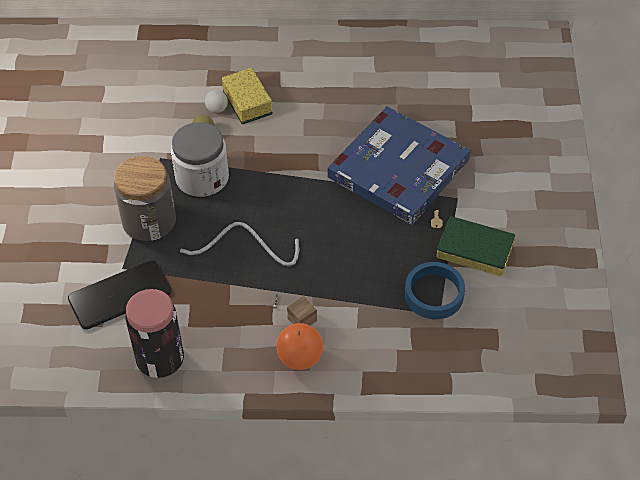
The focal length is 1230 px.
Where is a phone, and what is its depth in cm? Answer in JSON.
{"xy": [115, 293], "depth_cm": 192.4}
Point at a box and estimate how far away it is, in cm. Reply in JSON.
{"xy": [399, 164], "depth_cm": 205.3}
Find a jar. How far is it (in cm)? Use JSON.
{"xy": [144, 198], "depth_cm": 190.8}
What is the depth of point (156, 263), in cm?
195.8
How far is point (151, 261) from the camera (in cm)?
196.0
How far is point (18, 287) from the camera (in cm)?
194.3
